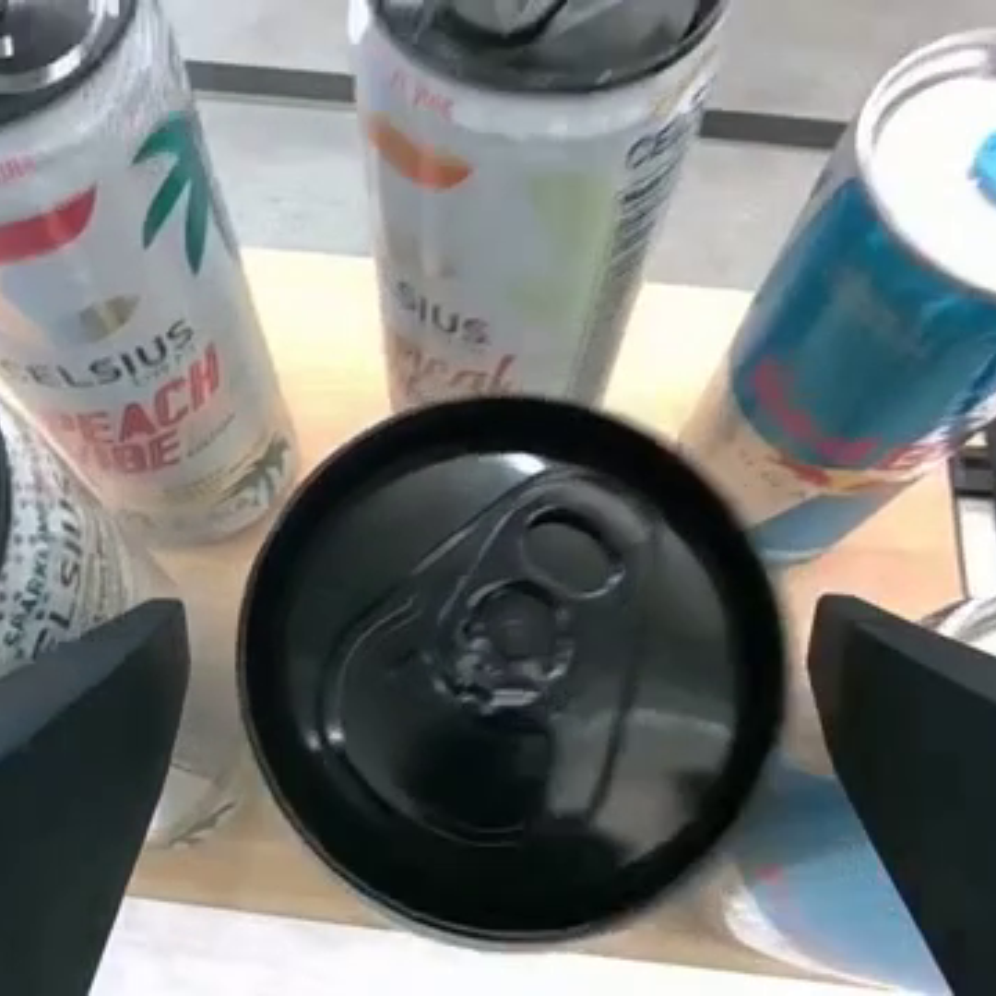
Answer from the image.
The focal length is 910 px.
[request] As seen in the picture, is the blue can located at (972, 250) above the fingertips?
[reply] Yes.
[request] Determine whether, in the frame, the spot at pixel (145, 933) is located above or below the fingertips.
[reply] The spot at pixel (145, 933) appears below the fingertips in the frame.
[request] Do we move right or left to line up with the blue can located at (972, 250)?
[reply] The answer is right.
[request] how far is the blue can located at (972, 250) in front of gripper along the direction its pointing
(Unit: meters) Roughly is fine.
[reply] 0.04 meters from the fingertips.
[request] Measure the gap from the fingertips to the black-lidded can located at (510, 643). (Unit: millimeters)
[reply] Distance is 21 millimeters.
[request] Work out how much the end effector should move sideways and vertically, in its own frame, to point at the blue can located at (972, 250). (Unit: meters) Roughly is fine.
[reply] It's 0.07 meters right and 0.04 meters up.
